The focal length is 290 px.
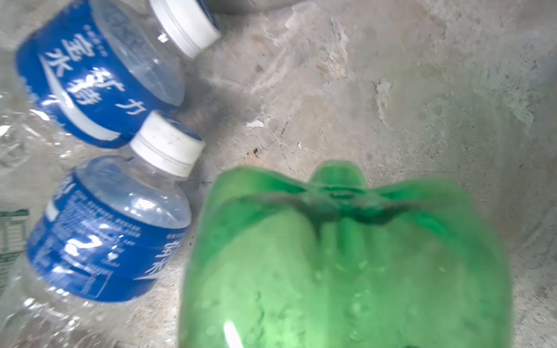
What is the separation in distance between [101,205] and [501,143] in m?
0.206

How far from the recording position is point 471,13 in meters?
0.160

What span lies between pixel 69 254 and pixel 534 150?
24.0cm

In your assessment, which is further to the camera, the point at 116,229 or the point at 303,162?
the point at 303,162

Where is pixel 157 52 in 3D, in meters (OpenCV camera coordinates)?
(-0.060, -0.058, 0.168)

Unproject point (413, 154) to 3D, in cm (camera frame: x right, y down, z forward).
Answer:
(8.0, -1.0, 16.4)

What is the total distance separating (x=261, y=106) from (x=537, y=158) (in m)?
0.163

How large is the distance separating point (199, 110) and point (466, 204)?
174 mm

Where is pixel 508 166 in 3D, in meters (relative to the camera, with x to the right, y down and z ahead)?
(0.129, -0.004, 0.149)

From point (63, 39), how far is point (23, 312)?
121mm

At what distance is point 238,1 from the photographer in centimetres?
18.7

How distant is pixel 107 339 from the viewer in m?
0.175

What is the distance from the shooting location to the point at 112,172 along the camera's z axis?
0.522 feet

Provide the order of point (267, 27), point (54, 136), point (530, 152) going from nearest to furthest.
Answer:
point (530, 152) < point (54, 136) < point (267, 27)

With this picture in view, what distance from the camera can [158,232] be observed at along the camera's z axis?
0.155m

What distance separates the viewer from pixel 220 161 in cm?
19.9

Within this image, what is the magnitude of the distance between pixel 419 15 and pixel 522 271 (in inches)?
5.88

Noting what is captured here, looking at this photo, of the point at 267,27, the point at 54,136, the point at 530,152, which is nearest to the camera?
the point at 530,152

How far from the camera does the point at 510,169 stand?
148mm

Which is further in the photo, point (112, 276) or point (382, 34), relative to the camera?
point (382, 34)

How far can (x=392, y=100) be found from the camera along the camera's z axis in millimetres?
170

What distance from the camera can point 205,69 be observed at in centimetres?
20.6

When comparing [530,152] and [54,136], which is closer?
[530,152]
